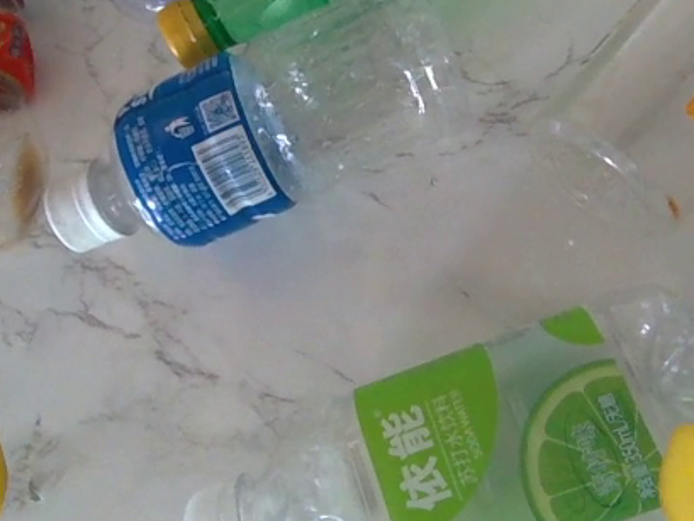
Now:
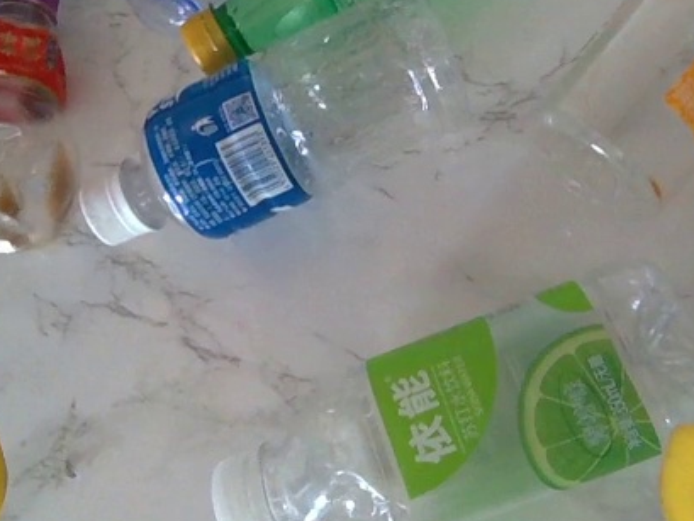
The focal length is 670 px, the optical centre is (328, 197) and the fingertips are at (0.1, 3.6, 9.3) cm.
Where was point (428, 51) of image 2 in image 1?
[426, 49]
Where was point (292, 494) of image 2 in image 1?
out of view
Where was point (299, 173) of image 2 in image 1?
[283, 180]
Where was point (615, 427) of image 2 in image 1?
[627, 475]
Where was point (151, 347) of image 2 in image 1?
[123, 360]
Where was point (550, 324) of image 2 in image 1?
[557, 358]
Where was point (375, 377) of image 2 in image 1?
[364, 411]
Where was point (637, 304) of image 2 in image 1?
[647, 329]
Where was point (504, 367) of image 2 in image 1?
[506, 405]
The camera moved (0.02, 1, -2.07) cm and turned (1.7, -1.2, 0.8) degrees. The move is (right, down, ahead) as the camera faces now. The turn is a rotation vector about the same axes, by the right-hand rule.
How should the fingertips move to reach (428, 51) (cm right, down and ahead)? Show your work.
Same point in image 1: (426, 49)
Lens distortion: small
Without the rotation = (426, 49) rotated by (-1.7, 1.2, -0.8) degrees = (438, 68)
Disparity in y = 68 − 51 = 17 px
Pixels from centre = 68 − 197 = -129 px
Depth = (focal length × move down − pixels from centre × move ahead) / disparity = (670 × 1 − (-129) × (-2.07)) / 17 = (670 − 267.03) / 17 = 402.97 / 17 = 23.7 cm
Right of the camera = (x − centre x) × depth / focal length = (428 − 328) × 23.7 / 670 = 3.5 cm
Down from the camera = (y − centre y) × depth / focal length = (51 − 197) × 23.7 / 670 = -5.2 cm
Offset = (right, down, depth) − fingertips = (3.5, -5.2, 23.7) − (0.1, 3.6, 9.3) = (3.4, -8.8, 14.4) cm
Would the fingertips close on that exact spot? no
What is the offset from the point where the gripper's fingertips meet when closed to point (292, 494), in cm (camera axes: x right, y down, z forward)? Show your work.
Same point in image 1: out of view, so can't triangulate
Estimated depth ≈ 21.5 cm
Right of the camera = (x − centre x) × depth / focal length = (292 − 328) × 21.5 / 670 = -1.2 cm
Down from the camera = (y − centre y) × depth / focal length = (494 − 197) × 21.5 / 670 = 9.5 cm
Offset = (right, down, depth) − fingertips = (-1.2, 9.5, 21.5) − (0.1, 3.6, 9.3) = (-1.3, 5.9, 12.2) cm
Would the fingertips close on that exact spot? no
